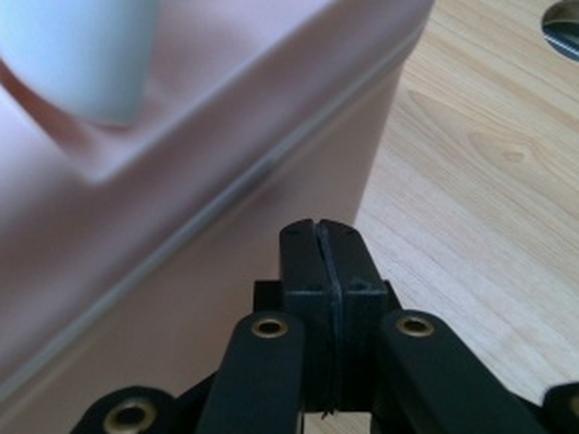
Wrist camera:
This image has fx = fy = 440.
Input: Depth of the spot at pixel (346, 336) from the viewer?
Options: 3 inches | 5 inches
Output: 3 inches
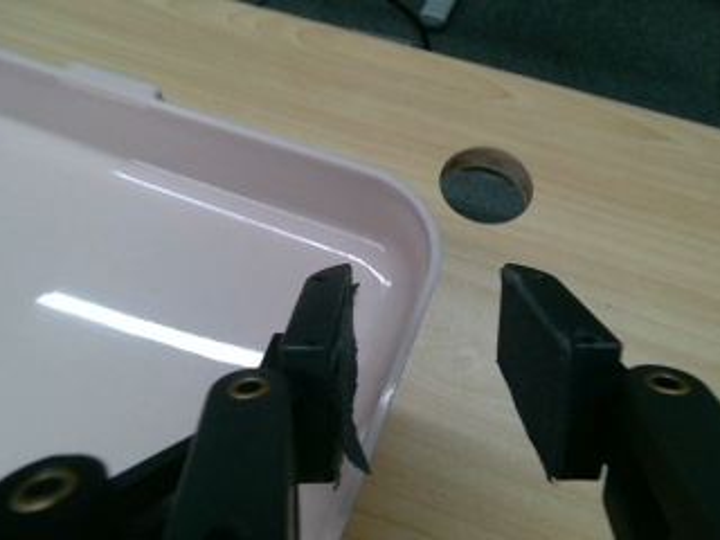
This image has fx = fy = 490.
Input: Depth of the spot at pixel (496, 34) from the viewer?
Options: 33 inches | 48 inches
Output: 48 inches
